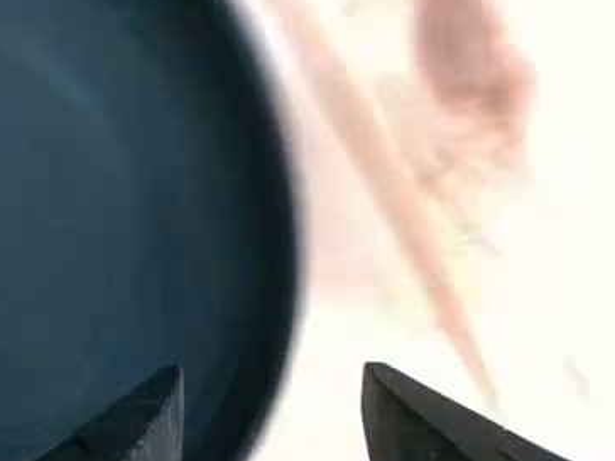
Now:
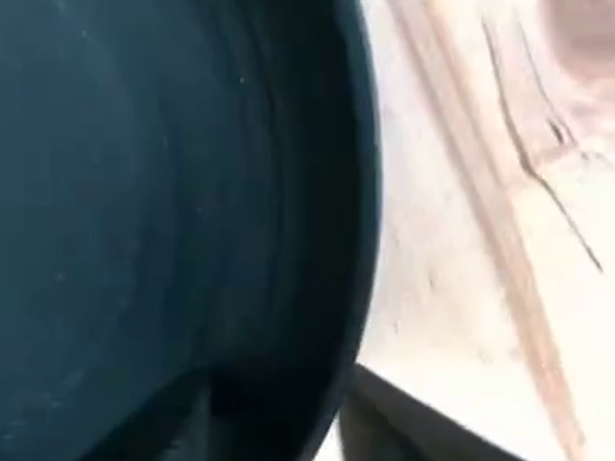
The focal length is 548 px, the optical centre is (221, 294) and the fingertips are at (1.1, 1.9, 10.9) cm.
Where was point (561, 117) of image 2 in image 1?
[443, 144]
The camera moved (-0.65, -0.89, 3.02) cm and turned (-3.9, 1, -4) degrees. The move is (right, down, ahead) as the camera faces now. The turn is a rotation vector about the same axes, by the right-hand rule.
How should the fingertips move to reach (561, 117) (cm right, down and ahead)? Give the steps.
Match in image 1: (443, 144)
Lens distortion: small
With the camera's turn undone = (443, 144) rotated by (3.9, -1, 4) degrees = (448, 120)
Parallax in x = 448 - 561 = -113 px
Pixels from centre = 448 - 221 = 227 px
Depth = (focal length * move right - pixels from centre * move ahead) / parallax = (548 * (-0.65) - 227 * 3.02) / (-113) = (-356.2 - 685.54) / (-113) = -1041.74 / (-113) = 9.2 cm
Right of the camera = (x - centre x) * depth / focal length = (561 - 221) * 9.2 / 548 = 5.7 cm
Down from the camera = (y - centre y) * depth / focal length = (117 - 294) * 9.2 / 548 = -3.0 cm
Offset = (right, down, depth) - fingertips = (5.7, -3.0, 9.2) - (1.1, 1.9, 10.9) = (4.6, -4.9, -1.7) cm
Would the fingertips close on that exact spot? no
